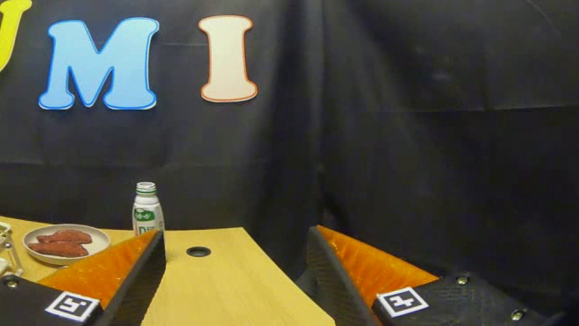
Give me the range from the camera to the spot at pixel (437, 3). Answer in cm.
51.6 cm
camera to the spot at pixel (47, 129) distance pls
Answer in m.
0.594 m
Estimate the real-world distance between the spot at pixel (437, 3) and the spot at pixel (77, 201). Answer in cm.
108.7 cm
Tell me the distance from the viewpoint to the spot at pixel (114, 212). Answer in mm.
708 mm
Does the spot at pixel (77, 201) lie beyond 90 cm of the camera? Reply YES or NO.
NO
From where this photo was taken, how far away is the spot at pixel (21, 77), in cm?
52.7 cm
